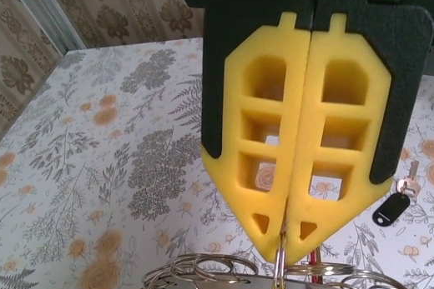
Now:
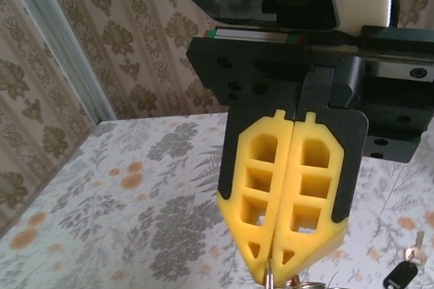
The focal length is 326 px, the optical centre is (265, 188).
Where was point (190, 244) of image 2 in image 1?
[169, 181]
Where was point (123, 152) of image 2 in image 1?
[95, 85]
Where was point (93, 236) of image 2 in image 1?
[67, 176]
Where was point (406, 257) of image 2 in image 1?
[399, 189]
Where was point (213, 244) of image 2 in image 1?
[193, 180]
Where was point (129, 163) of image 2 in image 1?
[102, 97]
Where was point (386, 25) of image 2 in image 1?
moved
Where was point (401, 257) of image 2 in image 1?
[393, 189]
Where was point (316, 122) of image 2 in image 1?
moved
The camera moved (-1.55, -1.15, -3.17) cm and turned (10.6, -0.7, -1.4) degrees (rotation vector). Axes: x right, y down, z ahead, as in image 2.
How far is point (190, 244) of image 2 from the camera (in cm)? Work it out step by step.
Match in image 1: (169, 181)
Lens distortion: small
With the camera's turn undone = (169, 181) rotated by (-10.6, 0.7, 1.4) degrees = (172, 239)
Parallax in x = 172 - 190 = -18 px
Pixels from centre = 172 - 265 = -93 px
Depth = (focal length * move right - pixels from centre * move ahead) / parallax = (326 * (-1.55) - (-93) * (-3.17)) / (-18) = (-505.3 - 294.81) / (-18) = -800.11 / (-18) = 44.5 cm
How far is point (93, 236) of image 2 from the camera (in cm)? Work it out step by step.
Match in image 1: (67, 176)
Lens distortion: small
With the camera's turn undone = (67, 176) rotated by (-10.6, 0.7, 1.4) degrees = (70, 232)
Parallax in x = 70 - 93 = -23 px
Pixels from centre = 70 - 265 = -195 px
Depth = (focal length * move right - pixels from centre * move ahead) / parallax = (326 * (-1.55) - (-195) * (-3.17)) / (-23) = (-505.3 - 618.15) / (-23) = -1123.45 / (-23) = 48.8 cm
